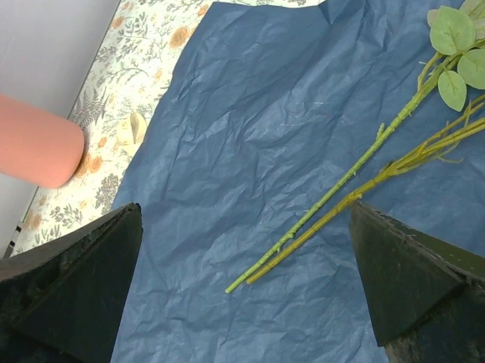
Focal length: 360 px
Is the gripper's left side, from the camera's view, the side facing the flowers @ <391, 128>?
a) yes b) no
b
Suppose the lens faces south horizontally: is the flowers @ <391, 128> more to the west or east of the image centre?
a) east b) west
b
